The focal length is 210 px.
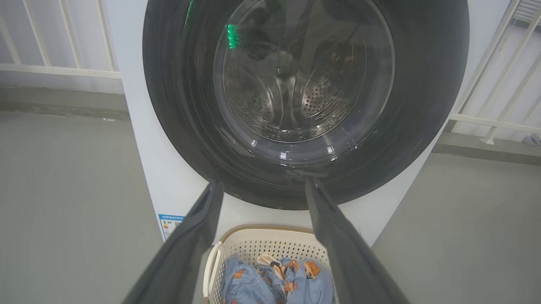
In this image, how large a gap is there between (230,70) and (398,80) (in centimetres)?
26.9

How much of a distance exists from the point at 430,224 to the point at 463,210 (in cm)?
22.3

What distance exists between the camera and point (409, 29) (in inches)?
11.11

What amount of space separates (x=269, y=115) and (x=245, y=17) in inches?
6.72

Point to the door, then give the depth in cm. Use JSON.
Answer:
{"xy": [422, 106], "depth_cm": 32.6}

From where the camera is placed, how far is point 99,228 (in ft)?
1.90

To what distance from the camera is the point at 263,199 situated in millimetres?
429

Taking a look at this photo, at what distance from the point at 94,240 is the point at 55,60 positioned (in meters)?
0.98

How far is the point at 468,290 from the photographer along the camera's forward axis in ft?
1.73

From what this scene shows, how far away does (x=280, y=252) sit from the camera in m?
0.52

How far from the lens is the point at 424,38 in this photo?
0.28 m

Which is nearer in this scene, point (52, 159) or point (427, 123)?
point (427, 123)

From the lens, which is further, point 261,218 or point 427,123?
point 261,218

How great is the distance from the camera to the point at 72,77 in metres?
1.08

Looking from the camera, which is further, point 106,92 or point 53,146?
point 106,92

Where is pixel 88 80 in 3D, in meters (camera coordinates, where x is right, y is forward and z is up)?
(-0.975, 1.099, 0.351)

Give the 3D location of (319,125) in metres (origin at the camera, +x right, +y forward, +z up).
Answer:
(0.100, 0.425, 0.039)

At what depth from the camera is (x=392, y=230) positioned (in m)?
0.69

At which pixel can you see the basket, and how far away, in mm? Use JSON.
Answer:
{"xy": [253, 238], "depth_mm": 503}

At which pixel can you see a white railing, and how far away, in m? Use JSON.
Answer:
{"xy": [63, 69], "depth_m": 0.990}
